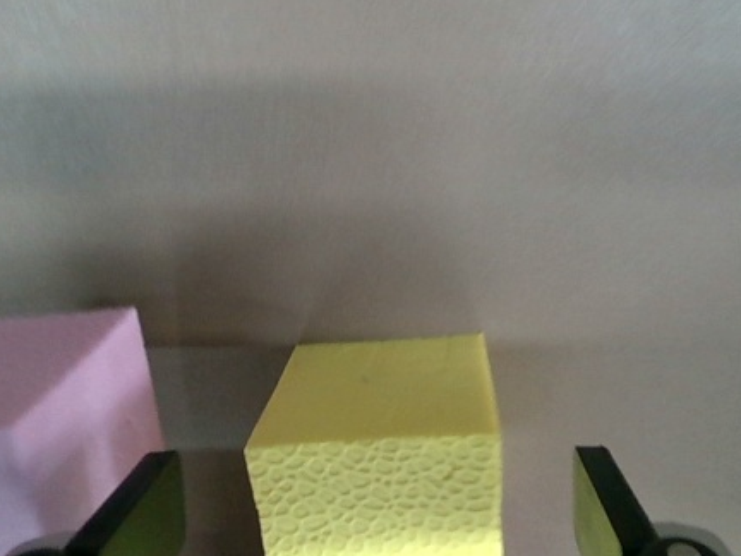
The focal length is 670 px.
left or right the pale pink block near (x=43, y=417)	Left.
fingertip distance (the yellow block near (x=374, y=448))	0.5 in.
